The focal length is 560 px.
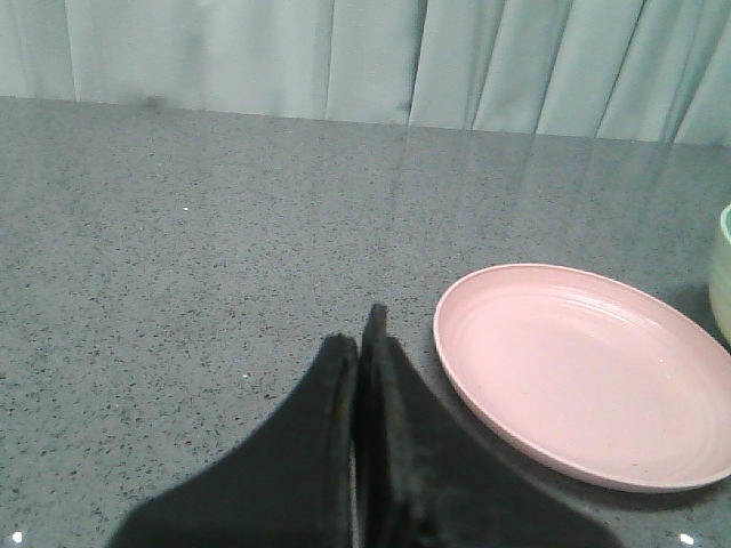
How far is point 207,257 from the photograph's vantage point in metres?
0.454

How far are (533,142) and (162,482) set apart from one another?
0.657 meters

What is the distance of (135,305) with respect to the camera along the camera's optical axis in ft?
1.291

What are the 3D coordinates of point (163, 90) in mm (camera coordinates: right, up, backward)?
(-264, 206, -735)

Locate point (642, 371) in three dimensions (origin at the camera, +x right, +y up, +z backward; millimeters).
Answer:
(186, -83, -381)

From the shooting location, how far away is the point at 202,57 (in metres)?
0.719

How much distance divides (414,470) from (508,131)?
0.792 meters

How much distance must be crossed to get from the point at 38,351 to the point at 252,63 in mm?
491

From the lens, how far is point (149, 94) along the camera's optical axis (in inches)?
28.97

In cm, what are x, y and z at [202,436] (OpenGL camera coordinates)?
(-8.8, -10.2, -30.4)

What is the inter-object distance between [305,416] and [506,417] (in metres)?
0.275

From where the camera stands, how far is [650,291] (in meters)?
0.476

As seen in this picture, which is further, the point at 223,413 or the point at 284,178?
the point at 284,178

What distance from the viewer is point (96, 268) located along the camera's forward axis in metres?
0.426

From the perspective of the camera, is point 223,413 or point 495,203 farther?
point 495,203

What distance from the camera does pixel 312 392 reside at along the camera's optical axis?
93 millimetres

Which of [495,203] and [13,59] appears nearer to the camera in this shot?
[495,203]

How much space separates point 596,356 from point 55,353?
353 millimetres

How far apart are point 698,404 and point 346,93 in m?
0.561

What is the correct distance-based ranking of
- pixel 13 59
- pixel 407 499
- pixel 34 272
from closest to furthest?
1. pixel 407 499
2. pixel 34 272
3. pixel 13 59

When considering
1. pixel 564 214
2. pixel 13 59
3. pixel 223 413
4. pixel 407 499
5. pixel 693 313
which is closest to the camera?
pixel 407 499

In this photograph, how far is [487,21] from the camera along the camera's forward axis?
28.79 inches

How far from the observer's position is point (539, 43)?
2.480 feet
